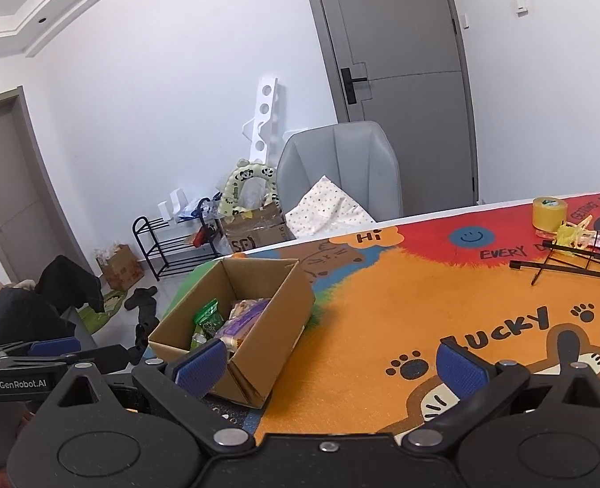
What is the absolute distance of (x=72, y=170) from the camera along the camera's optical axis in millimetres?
2311

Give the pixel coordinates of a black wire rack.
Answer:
[586,265]

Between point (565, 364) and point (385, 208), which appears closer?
point (565, 364)

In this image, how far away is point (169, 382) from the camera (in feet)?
0.255

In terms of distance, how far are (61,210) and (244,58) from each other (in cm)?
198.3

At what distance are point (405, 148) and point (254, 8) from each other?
1.355 meters

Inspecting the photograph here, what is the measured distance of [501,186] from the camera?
163.5 centimetres

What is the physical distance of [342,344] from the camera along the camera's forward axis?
0.458 metres

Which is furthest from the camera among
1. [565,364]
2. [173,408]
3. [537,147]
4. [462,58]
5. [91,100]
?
[91,100]

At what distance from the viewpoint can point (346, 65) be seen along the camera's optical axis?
1.824 metres

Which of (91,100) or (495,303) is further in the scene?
(91,100)

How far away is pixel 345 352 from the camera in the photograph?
442 millimetres

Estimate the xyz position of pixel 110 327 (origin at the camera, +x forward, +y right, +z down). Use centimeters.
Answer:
(209.7, -140.5, 58.4)

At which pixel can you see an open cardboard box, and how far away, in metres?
(271, 308), 0.415 metres

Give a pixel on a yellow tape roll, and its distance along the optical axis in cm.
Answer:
(550, 213), 52.3 cm

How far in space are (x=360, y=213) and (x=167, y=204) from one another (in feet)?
4.845

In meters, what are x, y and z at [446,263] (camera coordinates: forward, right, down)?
(0.555, 0.261, 0.033)

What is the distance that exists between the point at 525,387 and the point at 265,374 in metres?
0.356

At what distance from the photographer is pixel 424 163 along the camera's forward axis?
6.751ft

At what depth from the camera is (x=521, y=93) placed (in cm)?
113.2
